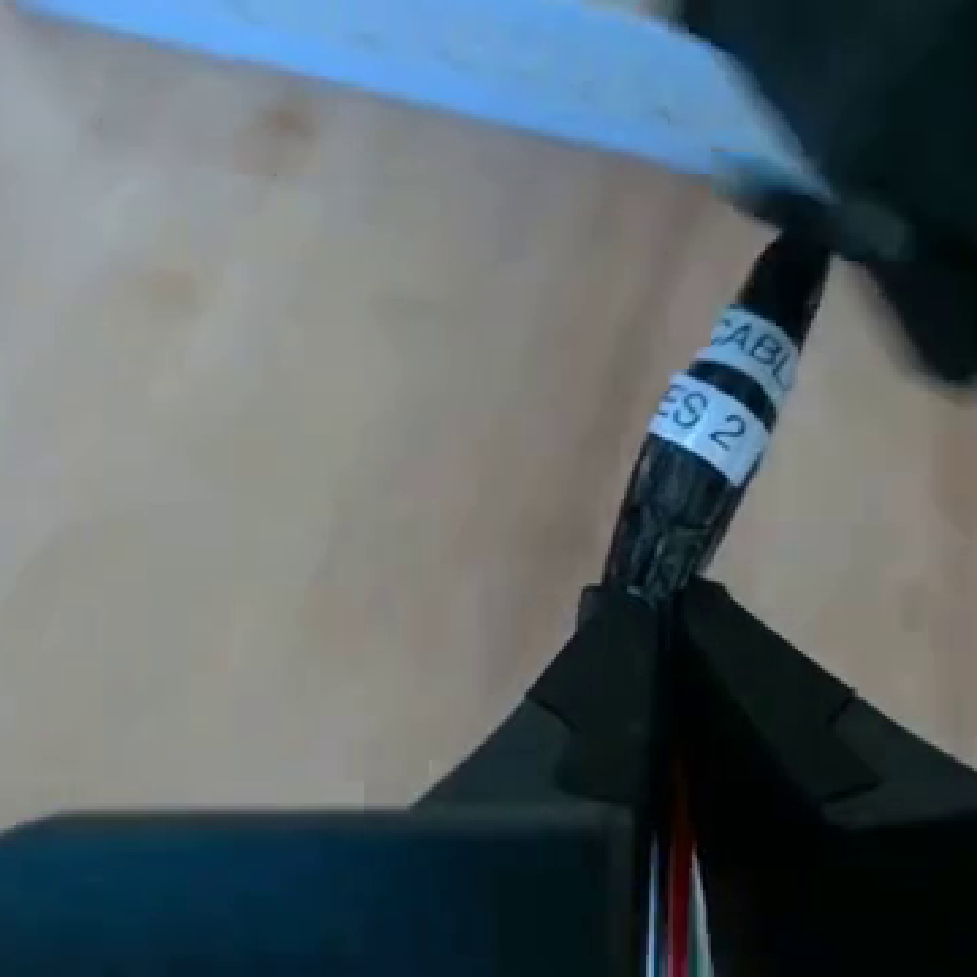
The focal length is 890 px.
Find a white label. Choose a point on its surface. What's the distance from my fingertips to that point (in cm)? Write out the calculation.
Where the fingertips would meet: at (659, 636), depth ≈ 10.9 cm
White label: at (704, 422), depth ≈ 11.2 cm
Ahead = object depth - fingertip depth = 11.2 - 10.9 = 0.3 cm
Right of the fingertips ≈ 0.6 cm
Down from the fingertips ≈ -2.7 cm
Total distance = √(ahead² + right² + down²) = √(0.3² + 0.6² + (-2.7)²) = 2.8 cm
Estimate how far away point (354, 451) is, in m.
0.234
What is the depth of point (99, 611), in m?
0.201
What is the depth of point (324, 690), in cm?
20.1
